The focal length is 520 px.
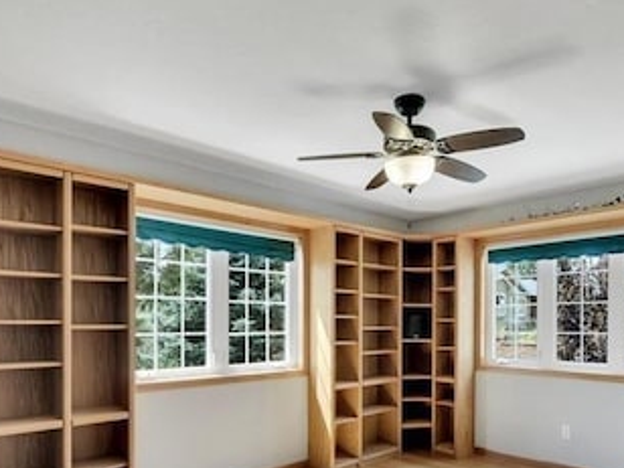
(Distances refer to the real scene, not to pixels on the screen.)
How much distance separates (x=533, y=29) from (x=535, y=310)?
3.19 meters

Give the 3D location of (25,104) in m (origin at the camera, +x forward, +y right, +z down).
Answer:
(2.95, -1.46, -0.64)

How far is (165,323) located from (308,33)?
2512 millimetres

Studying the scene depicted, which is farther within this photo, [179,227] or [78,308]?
[179,227]

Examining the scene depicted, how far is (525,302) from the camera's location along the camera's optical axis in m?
4.67

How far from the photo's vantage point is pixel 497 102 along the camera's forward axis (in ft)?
8.68

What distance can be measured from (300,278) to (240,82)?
243 centimetres

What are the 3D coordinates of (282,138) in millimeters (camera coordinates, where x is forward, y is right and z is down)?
(3287, -160, -555)

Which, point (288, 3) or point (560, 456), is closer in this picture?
point (288, 3)

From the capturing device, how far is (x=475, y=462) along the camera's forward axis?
4.42 m

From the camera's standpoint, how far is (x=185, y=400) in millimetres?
3752

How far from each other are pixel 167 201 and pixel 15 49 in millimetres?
1579

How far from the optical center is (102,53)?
7.79 ft

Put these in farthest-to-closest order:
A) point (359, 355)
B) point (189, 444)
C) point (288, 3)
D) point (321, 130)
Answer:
point (359, 355), point (189, 444), point (321, 130), point (288, 3)

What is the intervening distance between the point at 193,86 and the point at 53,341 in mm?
1648

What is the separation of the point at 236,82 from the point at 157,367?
7.21ft

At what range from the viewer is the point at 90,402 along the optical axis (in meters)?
3.24

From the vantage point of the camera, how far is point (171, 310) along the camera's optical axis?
393 cm

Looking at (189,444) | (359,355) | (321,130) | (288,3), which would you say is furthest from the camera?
(359,355)

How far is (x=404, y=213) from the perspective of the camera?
5.42 m

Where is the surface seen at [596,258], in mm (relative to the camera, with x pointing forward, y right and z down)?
(4163, 2397, 215)

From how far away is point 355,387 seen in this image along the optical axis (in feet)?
14.9

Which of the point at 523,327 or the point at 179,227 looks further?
the point at 523,327
